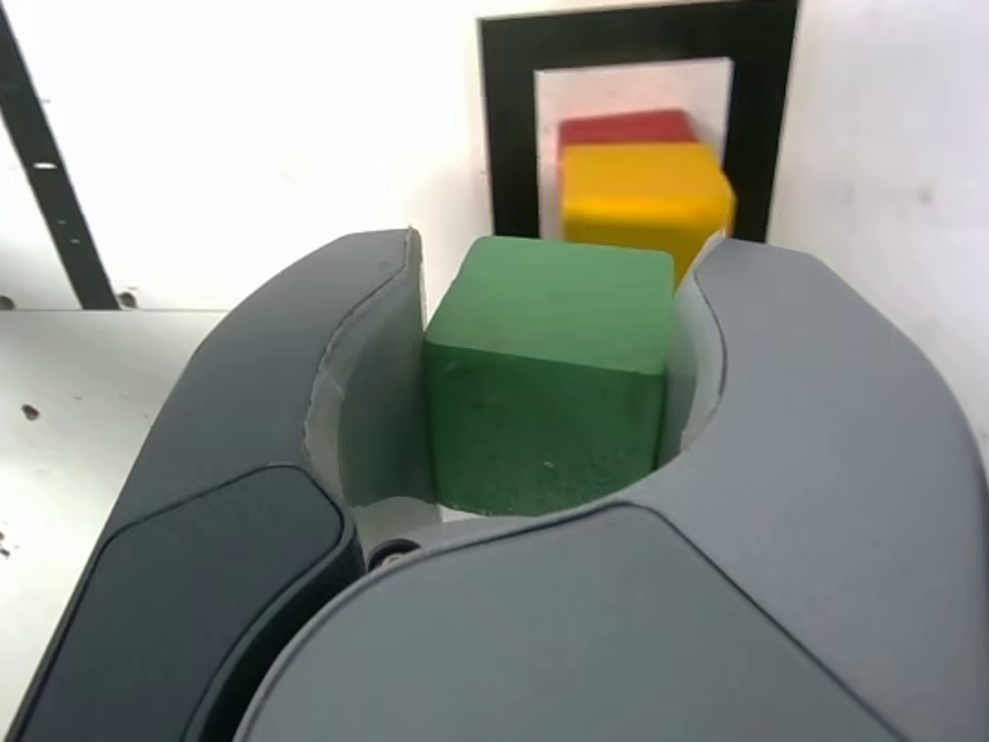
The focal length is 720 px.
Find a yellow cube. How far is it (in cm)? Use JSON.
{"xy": [656, 196], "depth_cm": 16.9}
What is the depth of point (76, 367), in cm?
34.4
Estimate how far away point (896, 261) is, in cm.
24.9
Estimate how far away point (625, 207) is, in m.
0.170
